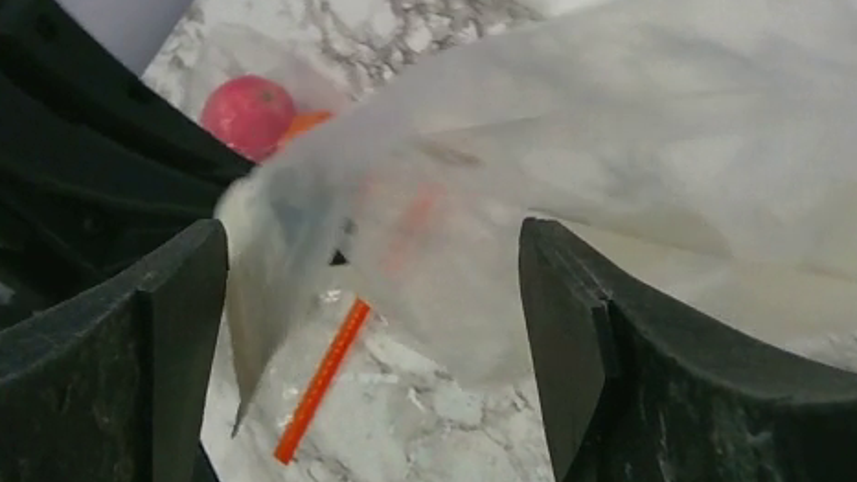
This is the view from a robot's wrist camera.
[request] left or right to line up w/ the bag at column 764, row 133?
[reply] right
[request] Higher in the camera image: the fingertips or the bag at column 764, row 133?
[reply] the bag at column 764, row 133
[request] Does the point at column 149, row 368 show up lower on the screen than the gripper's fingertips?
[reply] yes
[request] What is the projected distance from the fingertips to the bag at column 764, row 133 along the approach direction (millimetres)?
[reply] 166
